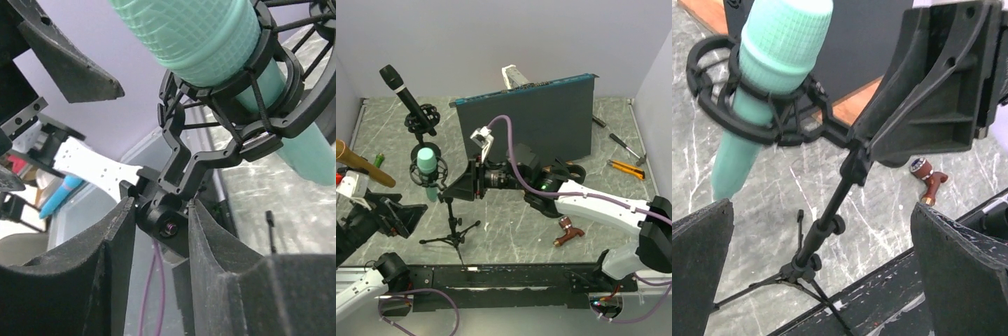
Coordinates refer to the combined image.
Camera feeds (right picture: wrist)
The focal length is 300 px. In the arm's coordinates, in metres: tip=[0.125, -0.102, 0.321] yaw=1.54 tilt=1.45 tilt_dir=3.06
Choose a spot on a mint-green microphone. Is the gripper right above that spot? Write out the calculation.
Mint-green microphone: pixel (769, 70)
Where the gripper would land: (731, 297)
Gap right in the image ≈ -0.038 m (measured in the arm's xy plane; from this camera angle, the point appears right of the landing spot)
Gap up in the image ≈ 0.067 m
Image right, in the arm's axes = (cos(yaw), sin(yaw)) = (cos(1.54), sin(1.54)) = (0.031, 1.000)
Image up, in the arm's axes = (-sin(yaw), cos(yaw)) = (-1.000, 0.031)
Move = gap right × image right + gap up × image up = -0.038 × (0.031, 1.000) + 0.067 × (-1.000, 0.031) = (-0.068, -0.036) m
Goal = tip + move = (0.125, -0.102) + (-0.068, -0.036) = (0.057, -0.138) m
Distance to move = √((-0.068)² + (-0.036)²) = 0.077 m
Lined up (within 0.02 m)? 0.077 ≥ 0.02, so no
